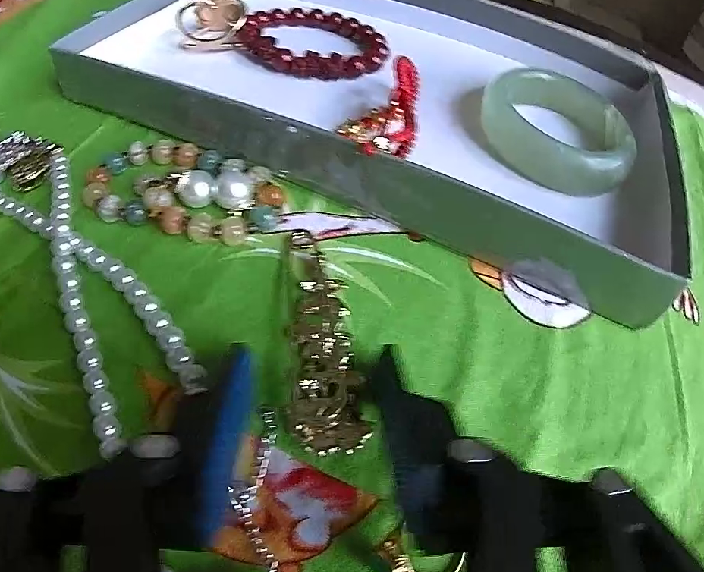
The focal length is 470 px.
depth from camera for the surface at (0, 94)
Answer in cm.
20.4
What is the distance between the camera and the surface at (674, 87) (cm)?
27.7
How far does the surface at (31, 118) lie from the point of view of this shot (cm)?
19.2
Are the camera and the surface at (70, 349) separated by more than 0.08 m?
Yes
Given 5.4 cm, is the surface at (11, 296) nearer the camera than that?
No
